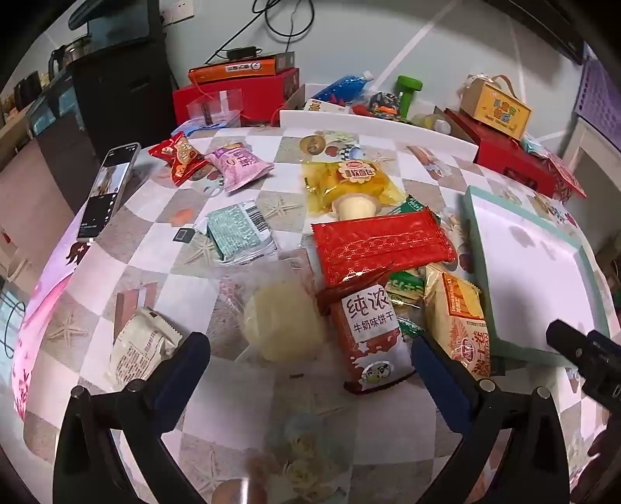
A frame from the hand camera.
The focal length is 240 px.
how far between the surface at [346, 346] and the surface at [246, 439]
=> That's roughly 9.6 cm.
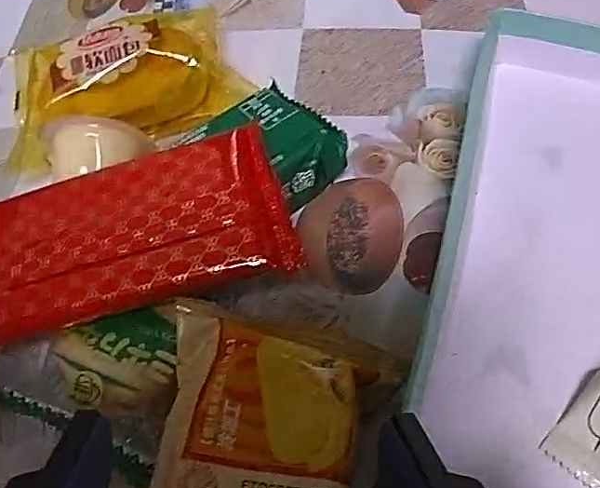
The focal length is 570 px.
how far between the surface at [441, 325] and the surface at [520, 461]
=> That's roughly 5.0 cm.
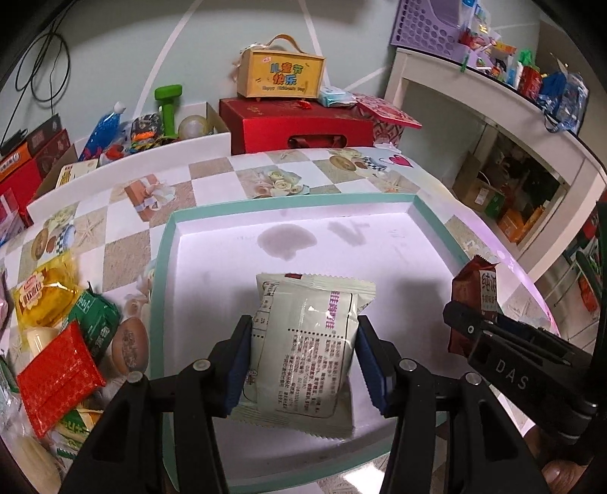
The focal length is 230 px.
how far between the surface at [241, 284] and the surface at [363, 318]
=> That's roughly 11.5 cm.
